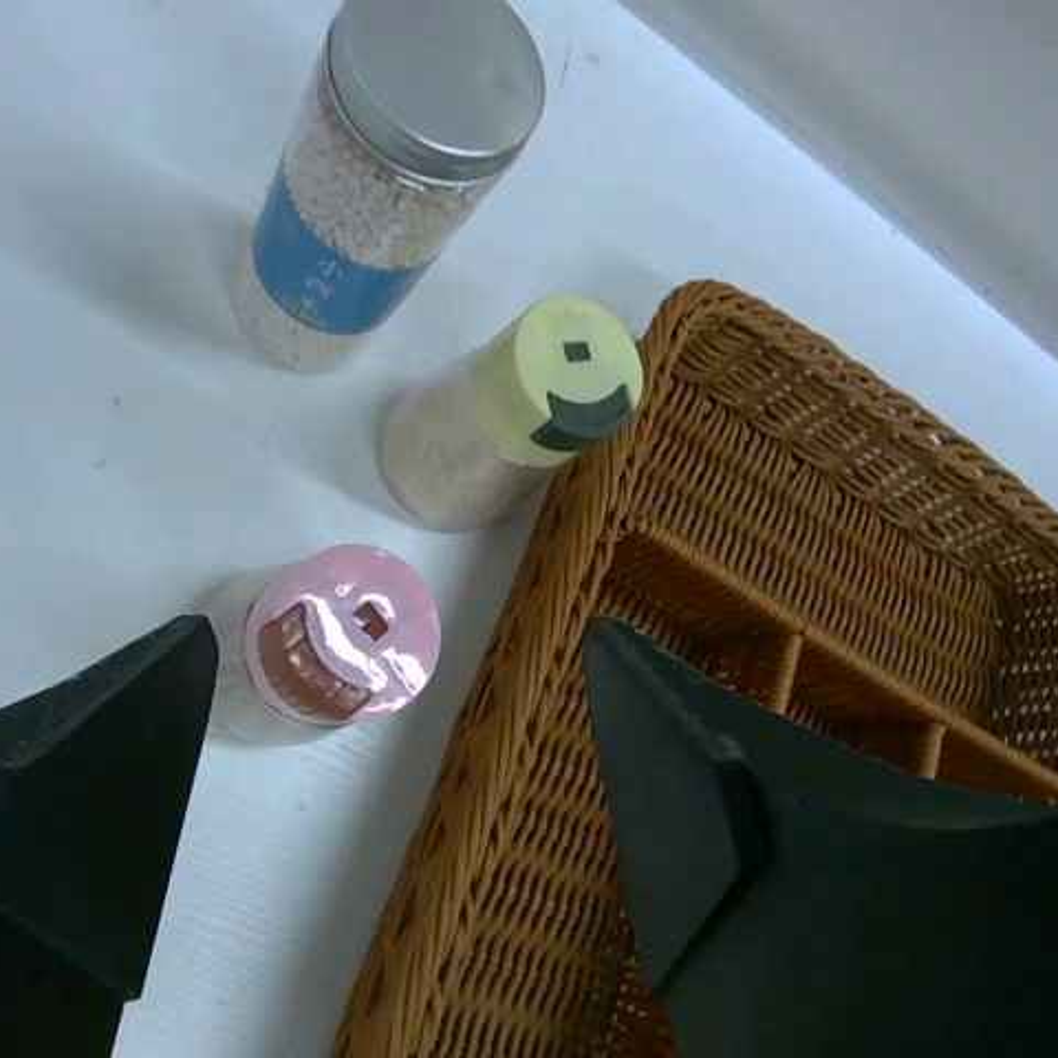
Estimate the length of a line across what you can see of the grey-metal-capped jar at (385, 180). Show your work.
True span ≈ 5.9 cm
Edges: (284, 142), (472, 213)
Apparent span = √((472 - 284)² + (213 - 142)²) = 201 px
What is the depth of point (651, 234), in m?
0.434
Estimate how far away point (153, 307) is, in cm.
33.0
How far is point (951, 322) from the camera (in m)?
0.512
